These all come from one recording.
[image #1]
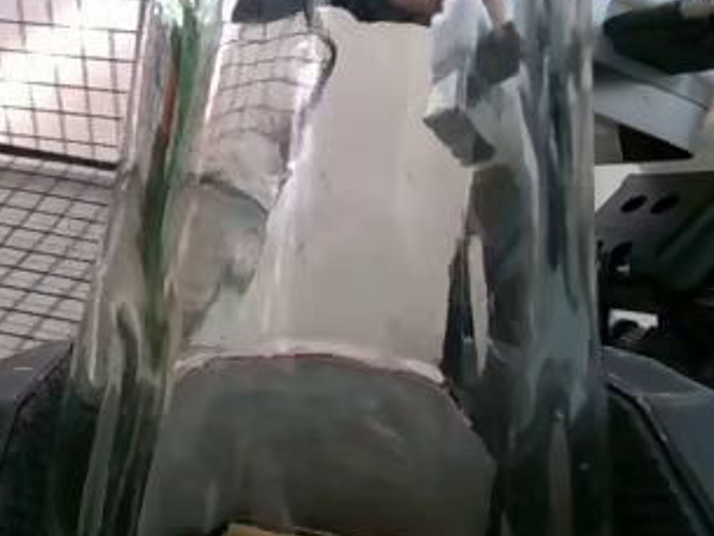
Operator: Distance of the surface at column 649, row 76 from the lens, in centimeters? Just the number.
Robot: 17.5
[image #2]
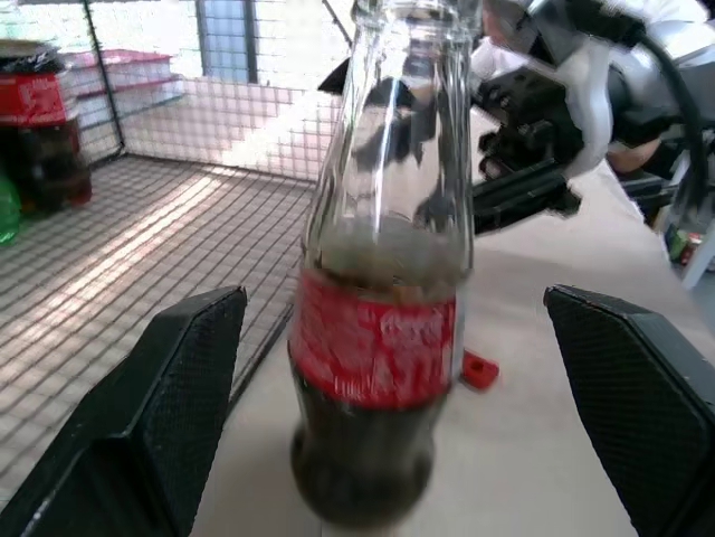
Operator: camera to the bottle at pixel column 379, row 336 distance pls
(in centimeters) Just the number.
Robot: 11.9
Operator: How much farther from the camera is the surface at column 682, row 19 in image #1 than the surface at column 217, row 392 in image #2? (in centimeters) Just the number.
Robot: 8.6
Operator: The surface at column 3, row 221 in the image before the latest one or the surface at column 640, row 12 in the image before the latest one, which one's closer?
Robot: surface at column 640, row 12 in the image before the latest one
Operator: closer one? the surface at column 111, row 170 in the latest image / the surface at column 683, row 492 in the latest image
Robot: surface at column 683, row 492 in the latest image
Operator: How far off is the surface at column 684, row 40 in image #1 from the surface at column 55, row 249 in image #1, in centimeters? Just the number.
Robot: 24.1
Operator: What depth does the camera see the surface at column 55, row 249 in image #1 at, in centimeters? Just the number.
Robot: 33.9
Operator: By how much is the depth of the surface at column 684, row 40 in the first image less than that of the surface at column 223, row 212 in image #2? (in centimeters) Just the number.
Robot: 21.2
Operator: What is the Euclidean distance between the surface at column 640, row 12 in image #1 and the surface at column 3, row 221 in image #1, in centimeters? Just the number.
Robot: 26.2
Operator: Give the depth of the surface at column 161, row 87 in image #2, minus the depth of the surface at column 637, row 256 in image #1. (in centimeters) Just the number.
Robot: 43.9
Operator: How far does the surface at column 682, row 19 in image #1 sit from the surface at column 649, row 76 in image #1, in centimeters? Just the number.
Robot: 1.1
